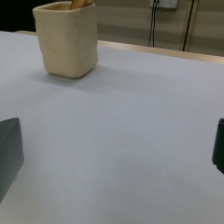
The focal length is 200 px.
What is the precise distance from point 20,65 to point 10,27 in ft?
2.727

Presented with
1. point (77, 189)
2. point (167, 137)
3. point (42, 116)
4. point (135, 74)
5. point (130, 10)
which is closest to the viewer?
point (77, 189)

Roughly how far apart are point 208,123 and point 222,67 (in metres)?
0.179

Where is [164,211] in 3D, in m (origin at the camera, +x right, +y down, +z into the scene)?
(0.041, 0.077, 0.160)

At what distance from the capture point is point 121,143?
22.1cm

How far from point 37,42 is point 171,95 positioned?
38.7 centimetres

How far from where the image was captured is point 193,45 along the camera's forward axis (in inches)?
55.87

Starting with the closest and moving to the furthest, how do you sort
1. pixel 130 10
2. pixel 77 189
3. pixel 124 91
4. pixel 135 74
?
pixel 77 189 < pixel 124 91 < pixel 135 74 < pixel 130 10

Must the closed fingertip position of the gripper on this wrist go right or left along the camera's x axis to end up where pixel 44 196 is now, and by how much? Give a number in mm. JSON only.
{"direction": "left", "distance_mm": 59}

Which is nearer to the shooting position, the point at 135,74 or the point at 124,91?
the point at 124,91

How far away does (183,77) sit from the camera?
0.345 metres

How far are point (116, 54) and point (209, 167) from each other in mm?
309

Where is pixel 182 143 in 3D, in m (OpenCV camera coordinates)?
(0.075, 0.033, 0.221)

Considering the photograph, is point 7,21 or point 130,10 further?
point 130,10

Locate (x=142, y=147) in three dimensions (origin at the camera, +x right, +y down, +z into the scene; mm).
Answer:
(31, 38, 215)

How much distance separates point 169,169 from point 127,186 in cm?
4.4

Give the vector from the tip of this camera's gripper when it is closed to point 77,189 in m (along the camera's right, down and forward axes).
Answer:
(-0.032, 0.061, 0.062)

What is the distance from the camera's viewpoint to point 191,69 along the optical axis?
1.212 feet

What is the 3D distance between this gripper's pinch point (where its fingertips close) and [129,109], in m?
0.160

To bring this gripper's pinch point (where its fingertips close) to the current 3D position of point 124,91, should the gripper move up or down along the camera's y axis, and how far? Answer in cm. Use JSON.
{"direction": "up", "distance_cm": 3.7}

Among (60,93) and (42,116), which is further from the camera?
(60,93)

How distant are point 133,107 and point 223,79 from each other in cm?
16.8

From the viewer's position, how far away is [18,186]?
17.6 cm

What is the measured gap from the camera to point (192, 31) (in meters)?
1.373

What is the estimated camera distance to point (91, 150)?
212 millimetres

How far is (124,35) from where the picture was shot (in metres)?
1.561

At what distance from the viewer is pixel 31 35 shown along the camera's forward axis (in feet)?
1.857
